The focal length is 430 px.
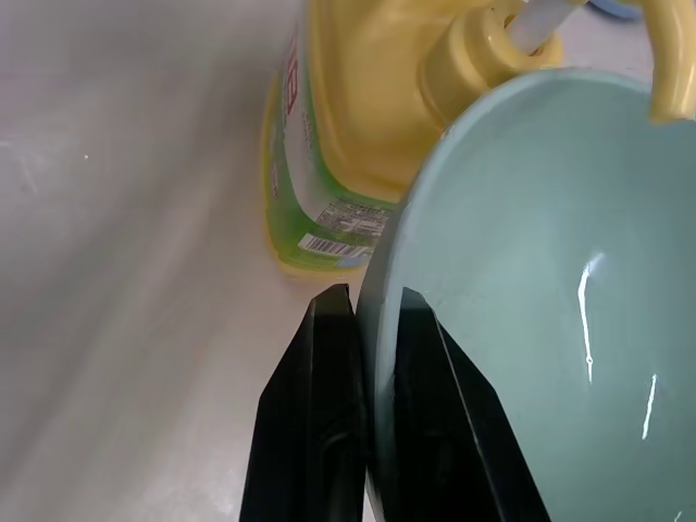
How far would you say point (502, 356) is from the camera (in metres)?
0.131

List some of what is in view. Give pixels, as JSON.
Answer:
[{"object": "spout", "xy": [669, 65]}]

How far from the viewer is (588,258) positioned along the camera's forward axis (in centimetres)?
13.9

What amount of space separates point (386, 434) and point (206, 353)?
15.8cm

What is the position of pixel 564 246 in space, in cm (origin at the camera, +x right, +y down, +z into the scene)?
(7.1, -0.5, 13.5)

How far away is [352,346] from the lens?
0.066m

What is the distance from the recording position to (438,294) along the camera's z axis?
4.61 inches

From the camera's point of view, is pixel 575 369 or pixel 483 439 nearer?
pixel 483 439

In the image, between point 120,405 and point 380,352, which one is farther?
point 120,405

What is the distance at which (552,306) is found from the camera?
0.448ft

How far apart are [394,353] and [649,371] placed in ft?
0.396

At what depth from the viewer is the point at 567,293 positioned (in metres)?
0.138

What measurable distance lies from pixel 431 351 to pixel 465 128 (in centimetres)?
4.0

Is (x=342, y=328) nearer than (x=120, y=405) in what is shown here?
Yes

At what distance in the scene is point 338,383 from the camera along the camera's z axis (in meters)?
0.060

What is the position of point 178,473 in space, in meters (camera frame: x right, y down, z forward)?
(-0.073, 0.095, 0.189)

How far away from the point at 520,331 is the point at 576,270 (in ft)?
0.093

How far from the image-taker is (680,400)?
0.451 feet
